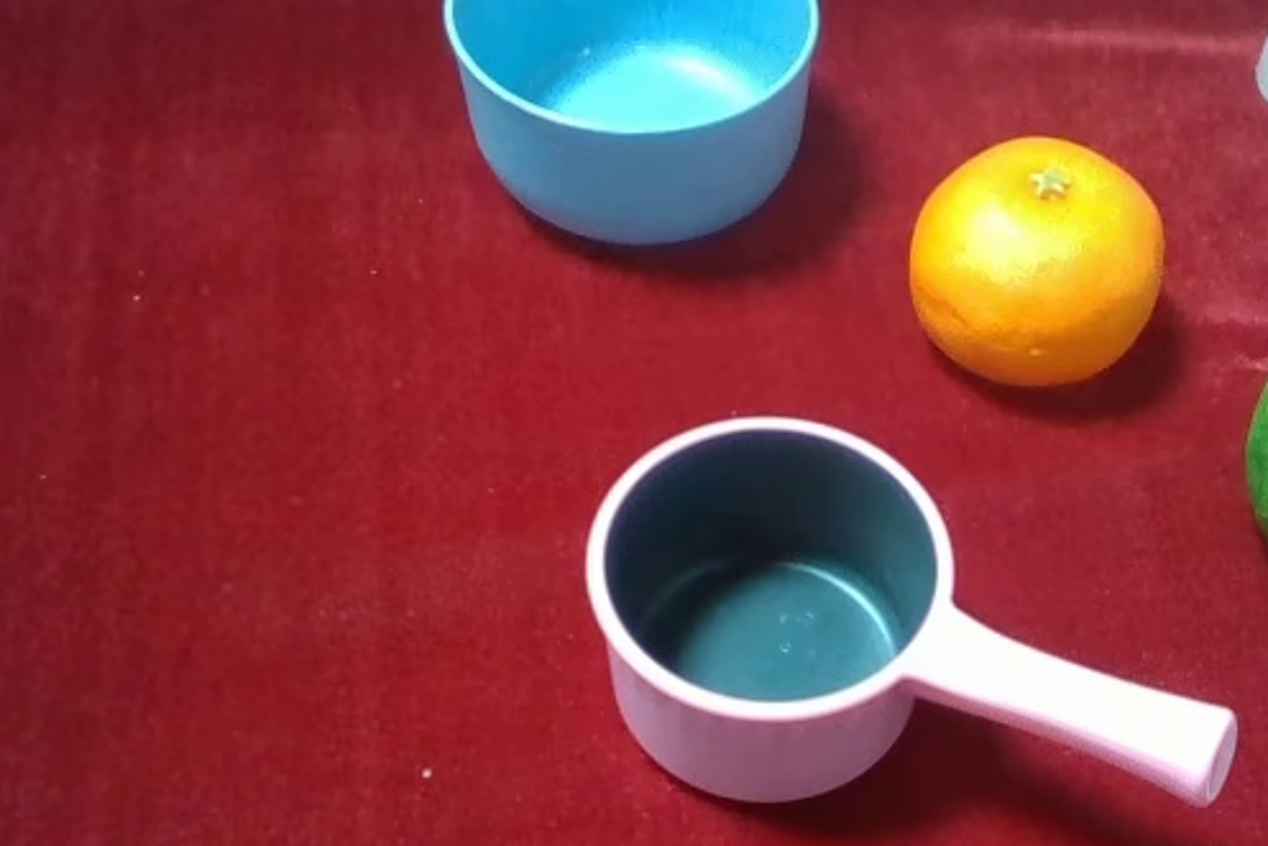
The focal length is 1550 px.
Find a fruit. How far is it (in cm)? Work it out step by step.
Location: (1039, 259)
Edges: (908, 261), (1164, 261)
Span in the image = 1164 - 908 = 256 px
Actual span ≈ 7.5 cm
Distance from the camera = focal length × actual span / span in the image = 1550 × 7.5 / 256 = 45.4 cm
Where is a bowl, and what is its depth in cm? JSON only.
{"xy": [632, 100], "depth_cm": 54.4}
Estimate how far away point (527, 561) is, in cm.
44.0
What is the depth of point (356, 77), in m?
0.546
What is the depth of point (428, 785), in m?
0.401
